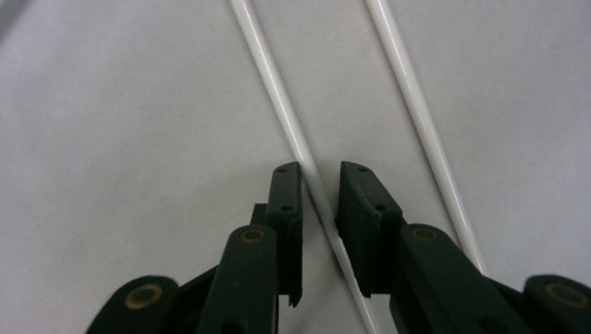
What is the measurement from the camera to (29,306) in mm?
108

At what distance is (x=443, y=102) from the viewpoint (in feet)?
0.371

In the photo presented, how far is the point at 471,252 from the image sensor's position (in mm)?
114

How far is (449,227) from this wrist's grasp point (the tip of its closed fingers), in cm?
5.1

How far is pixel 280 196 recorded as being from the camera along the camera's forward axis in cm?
7.9

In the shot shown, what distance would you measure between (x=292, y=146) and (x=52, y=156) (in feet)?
0.283

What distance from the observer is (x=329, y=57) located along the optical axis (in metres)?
0.111

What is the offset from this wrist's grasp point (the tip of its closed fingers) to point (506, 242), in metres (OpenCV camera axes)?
(0.071, 0.021, 0.001)

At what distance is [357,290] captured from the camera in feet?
0.370

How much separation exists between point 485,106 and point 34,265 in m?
0.176

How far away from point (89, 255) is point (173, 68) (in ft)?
0.244

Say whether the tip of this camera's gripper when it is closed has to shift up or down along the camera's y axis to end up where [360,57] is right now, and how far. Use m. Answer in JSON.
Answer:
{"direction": "up", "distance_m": 0.048}

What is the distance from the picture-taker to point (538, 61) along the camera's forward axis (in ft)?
0.375

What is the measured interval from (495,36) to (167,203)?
137 millimetres

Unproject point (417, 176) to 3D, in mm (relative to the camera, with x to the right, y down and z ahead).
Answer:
(46, 3, 113)

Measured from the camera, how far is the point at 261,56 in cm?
11.0

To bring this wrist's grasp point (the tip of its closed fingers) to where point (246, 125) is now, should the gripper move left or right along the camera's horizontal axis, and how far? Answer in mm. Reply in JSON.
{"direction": "left", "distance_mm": 28}

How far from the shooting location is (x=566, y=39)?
115mm

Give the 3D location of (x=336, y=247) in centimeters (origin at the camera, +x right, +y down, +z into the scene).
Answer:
(1.5, 2.9, 11.0)

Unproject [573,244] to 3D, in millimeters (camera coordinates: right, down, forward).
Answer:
(107, 30, 116)

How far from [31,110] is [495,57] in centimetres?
17.2

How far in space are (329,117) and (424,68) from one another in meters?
0.040
